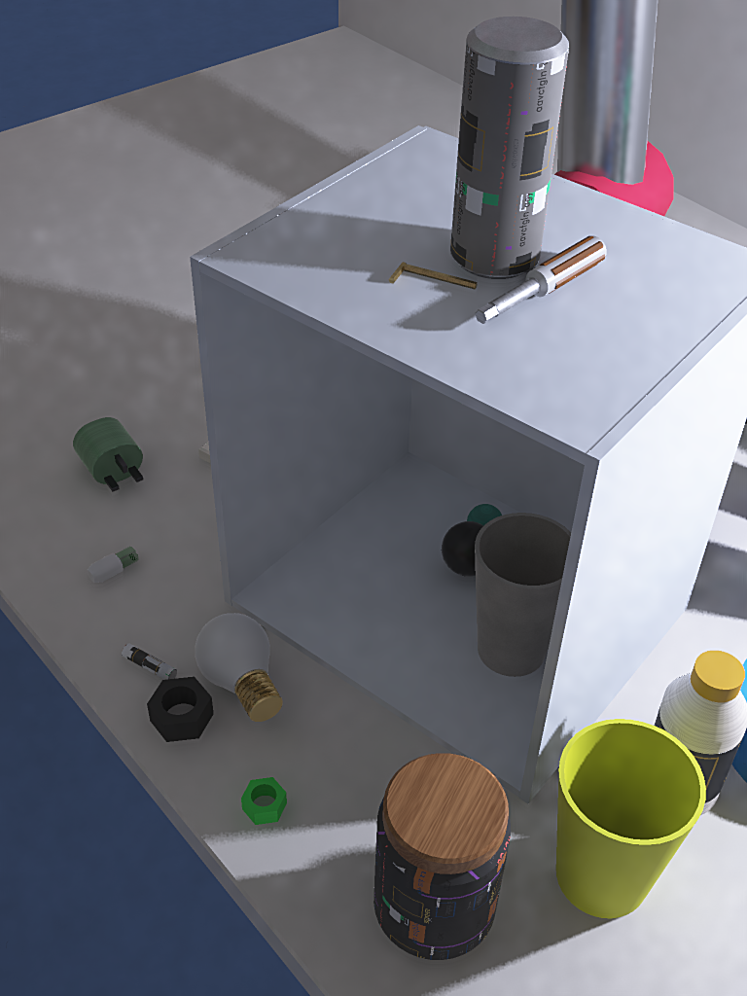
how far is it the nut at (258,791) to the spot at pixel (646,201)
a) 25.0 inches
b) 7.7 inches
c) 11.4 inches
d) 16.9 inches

a)

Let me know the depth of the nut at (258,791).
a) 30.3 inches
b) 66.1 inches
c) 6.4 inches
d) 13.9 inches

a)

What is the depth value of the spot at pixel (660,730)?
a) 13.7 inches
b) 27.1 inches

b)

